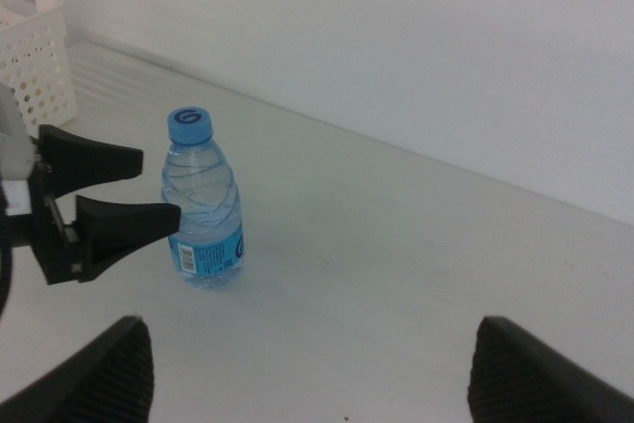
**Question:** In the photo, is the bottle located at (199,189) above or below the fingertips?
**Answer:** above

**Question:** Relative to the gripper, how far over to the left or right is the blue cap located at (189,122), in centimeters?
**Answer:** left: 7.9 centimeters

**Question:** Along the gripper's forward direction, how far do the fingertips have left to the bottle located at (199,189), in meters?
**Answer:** 0.294 meters

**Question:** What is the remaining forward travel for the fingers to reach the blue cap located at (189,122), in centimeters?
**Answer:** 28.8 centimeters

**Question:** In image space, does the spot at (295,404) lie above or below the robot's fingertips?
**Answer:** below

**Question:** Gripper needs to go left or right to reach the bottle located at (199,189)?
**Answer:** left

